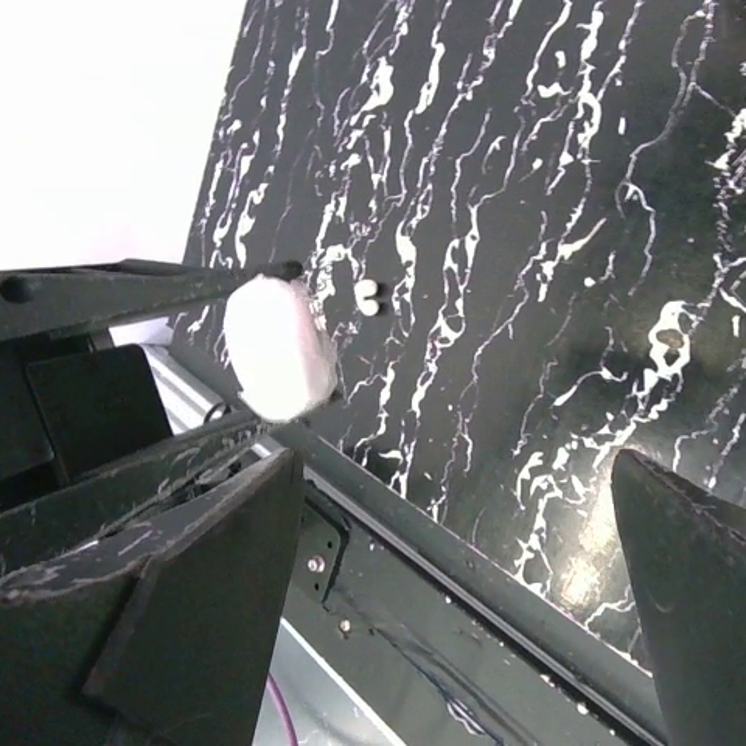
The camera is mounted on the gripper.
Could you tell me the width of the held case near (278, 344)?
Approx. 0.027 m
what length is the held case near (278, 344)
Approx. 0.039 m
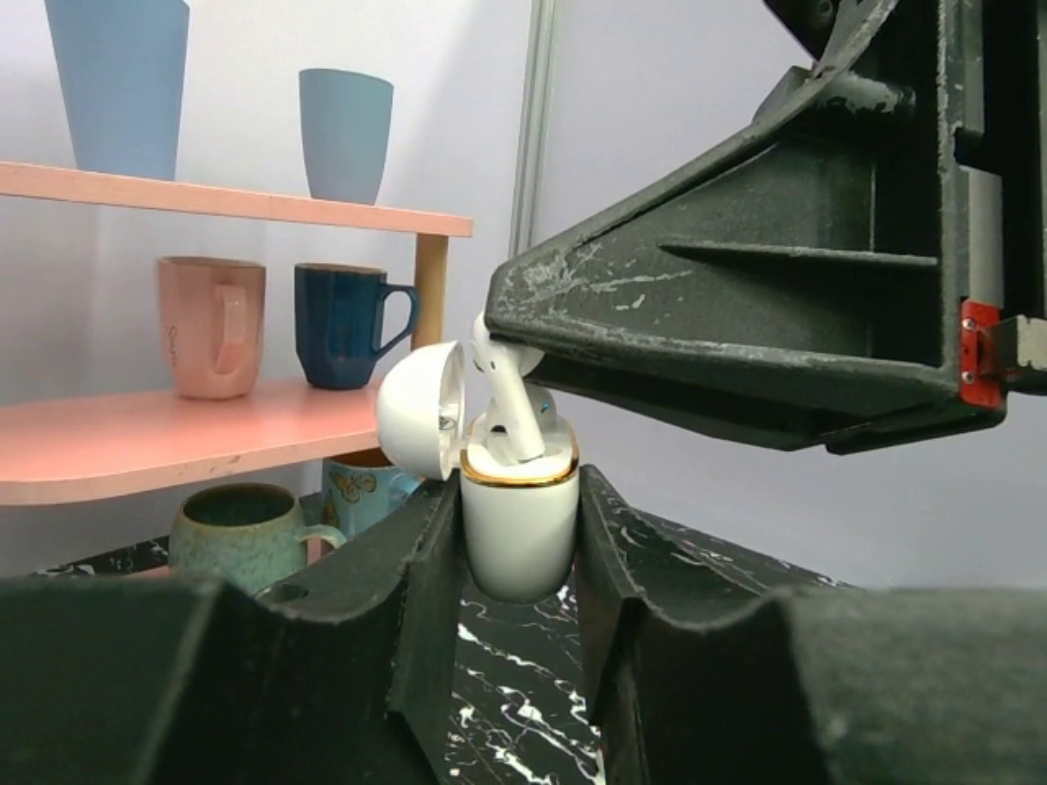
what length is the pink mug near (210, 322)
Approx. 0.114 m
